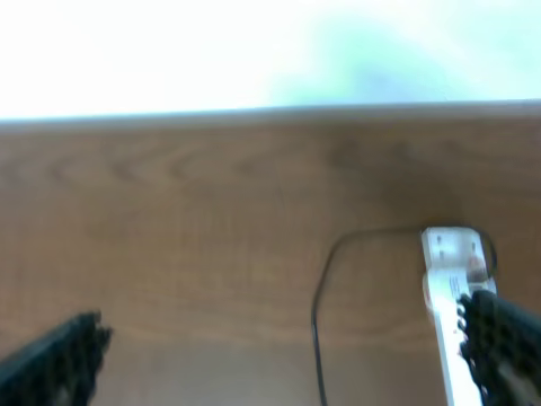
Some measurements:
how far away is pixel (249, 178) from the camera in this shot Roughly 54.4 cm
Report the depth value at pixel (34, 248). Roughly 53.0 cm
which one closer to camera, pixel (384, 178) or pixel (383, 35)? Pixel (383, 35)
Which sits further from the lens, pixel (390, 132) or pixel (223, 288)? Pixel (390, 132)
What's the depth of pixel (303, 104) in this frame? Roughly 57.2 cm
Please determine how far apart pixel (303, 104) and pixel (383, 35) are. Roughly 15.8 cm
